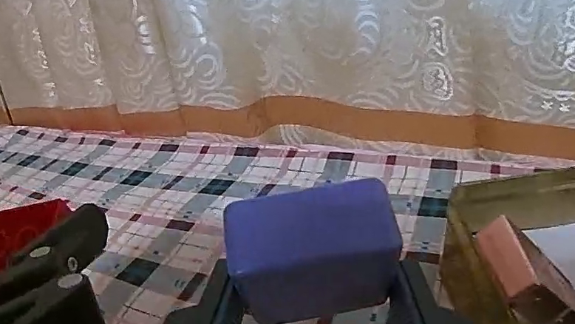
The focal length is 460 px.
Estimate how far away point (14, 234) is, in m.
0.14
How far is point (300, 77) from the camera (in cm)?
40.8
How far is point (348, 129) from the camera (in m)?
0.41
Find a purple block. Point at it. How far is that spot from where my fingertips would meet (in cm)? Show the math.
Where the fingertips would meet: at (318, 280), depth: about 12.9 cm
Purple block: at (310, 254), depth: about 9.7 cm
Ahead = object depth - fingertip depth = 9.7 - 12.9 = -3.2 cm
Right of the fingertips: about -0.2 cm
Down from the fingertips: about -1.5 cm
Total distance = sqrt(ahead^2 + right^2 + down^2) = sqrt((-3.2)^2 + (-0.2)^2 + (-1.5)^2) = 3.5 cm
